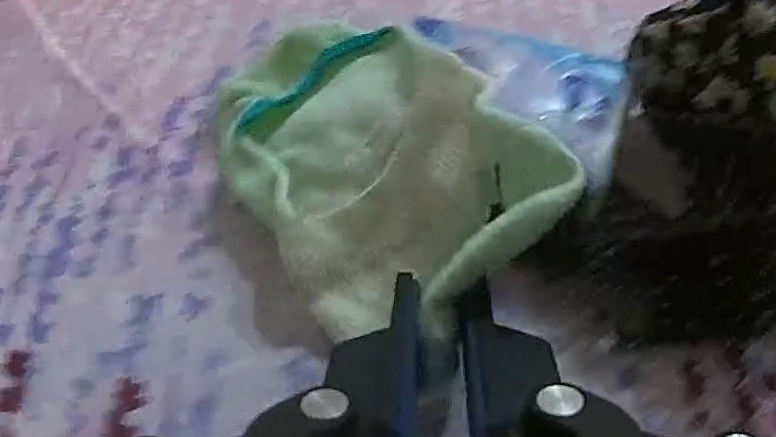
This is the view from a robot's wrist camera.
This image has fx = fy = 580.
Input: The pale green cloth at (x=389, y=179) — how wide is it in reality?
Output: 0.065 metres
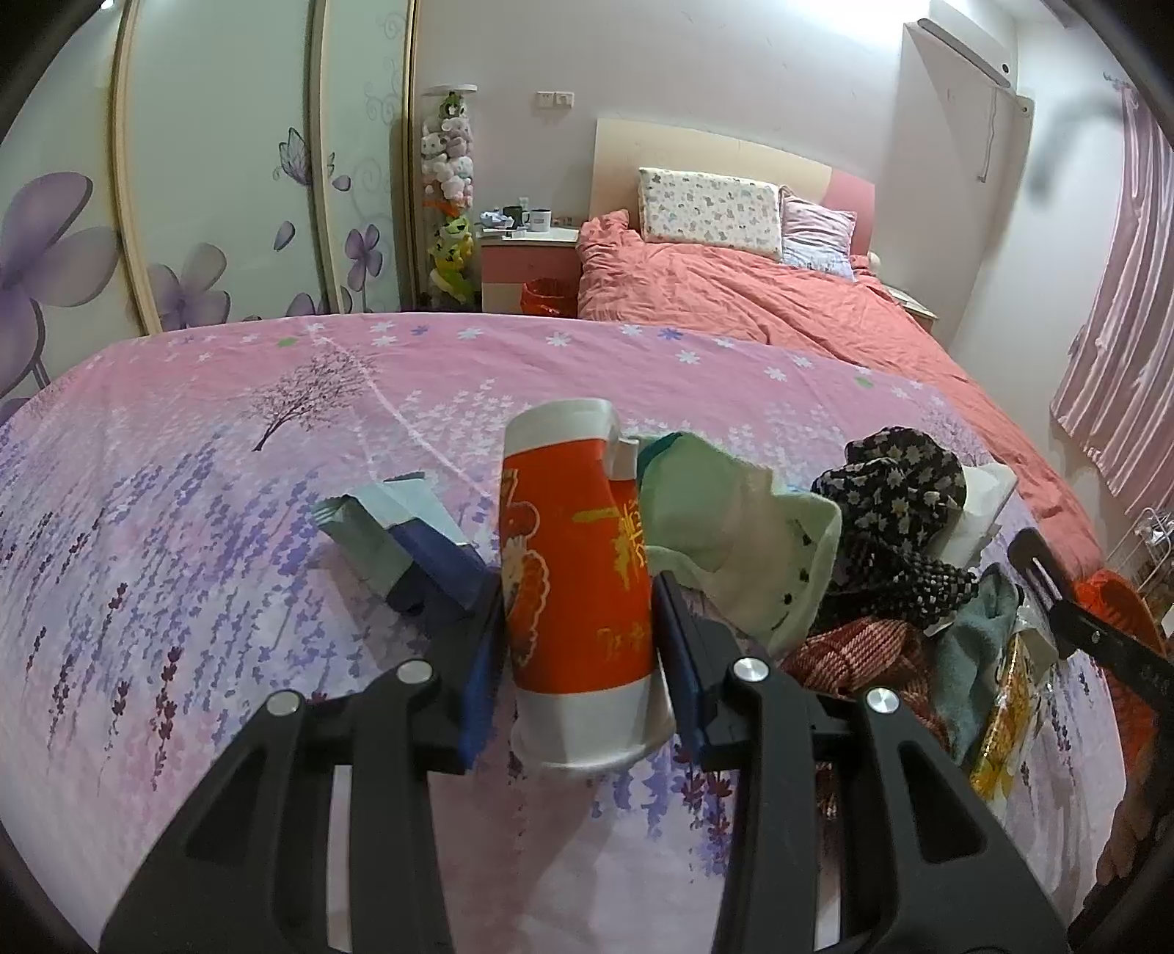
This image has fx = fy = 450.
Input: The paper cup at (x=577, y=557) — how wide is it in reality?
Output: 0.035 metres
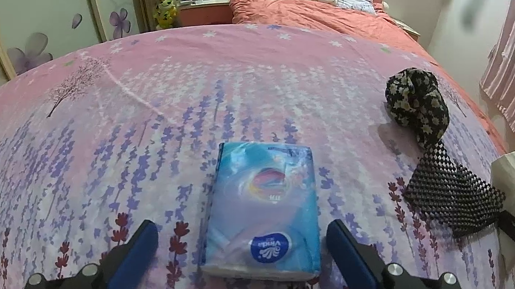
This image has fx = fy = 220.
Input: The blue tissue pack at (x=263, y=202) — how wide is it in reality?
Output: 0.054 metres
